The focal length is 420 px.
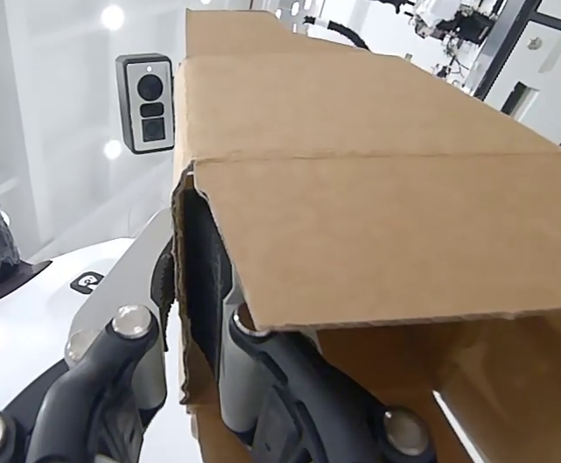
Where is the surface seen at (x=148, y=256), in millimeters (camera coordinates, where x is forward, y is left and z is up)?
(113, 38, -7)

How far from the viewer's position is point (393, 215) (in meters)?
0.108

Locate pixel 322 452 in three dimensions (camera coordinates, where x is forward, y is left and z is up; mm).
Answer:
(70, -6, -36)

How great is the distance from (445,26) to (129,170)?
4.049 m

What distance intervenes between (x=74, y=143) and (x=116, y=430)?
4711 mm

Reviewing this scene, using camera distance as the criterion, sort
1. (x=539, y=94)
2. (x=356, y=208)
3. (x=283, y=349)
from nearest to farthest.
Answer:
(x=283, y=349), (x=356, y=208), (x=539, y=94)

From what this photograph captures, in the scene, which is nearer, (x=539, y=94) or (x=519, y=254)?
(x=519, y=254)

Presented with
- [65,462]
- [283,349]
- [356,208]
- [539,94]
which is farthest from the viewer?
[539,94]

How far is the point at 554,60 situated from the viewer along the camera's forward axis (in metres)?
0.819

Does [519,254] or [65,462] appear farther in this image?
[519,254]

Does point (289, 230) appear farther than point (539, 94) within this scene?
No

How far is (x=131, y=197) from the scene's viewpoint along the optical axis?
5335 mm

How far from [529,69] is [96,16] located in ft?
13.988

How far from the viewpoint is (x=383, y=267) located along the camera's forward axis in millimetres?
95

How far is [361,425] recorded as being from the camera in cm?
7.3

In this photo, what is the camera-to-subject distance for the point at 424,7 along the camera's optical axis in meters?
2.024

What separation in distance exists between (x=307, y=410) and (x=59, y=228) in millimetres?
4974

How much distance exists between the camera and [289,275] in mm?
90

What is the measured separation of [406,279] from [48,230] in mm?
4876

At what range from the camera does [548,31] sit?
0.795 meters

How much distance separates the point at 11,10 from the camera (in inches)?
119.04

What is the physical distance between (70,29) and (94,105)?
814 millimetres

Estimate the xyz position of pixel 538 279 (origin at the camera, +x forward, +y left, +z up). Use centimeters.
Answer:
(9.8, -5.5, -1.1)
